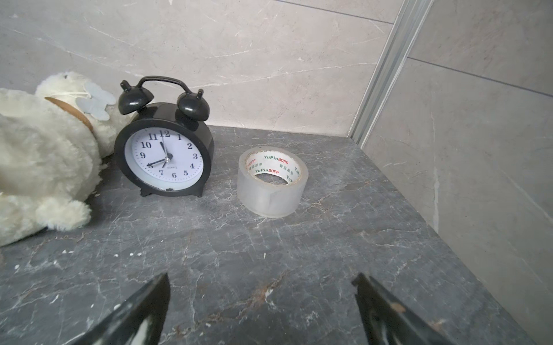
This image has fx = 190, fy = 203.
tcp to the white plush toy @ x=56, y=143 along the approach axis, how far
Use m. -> 0.110 meters
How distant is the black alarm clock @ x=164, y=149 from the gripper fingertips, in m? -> 0.187 meters
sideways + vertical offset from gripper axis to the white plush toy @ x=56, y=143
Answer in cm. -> left: 19.9 centimeters, then up: 3.0 centimeters
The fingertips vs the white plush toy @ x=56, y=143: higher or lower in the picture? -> lower
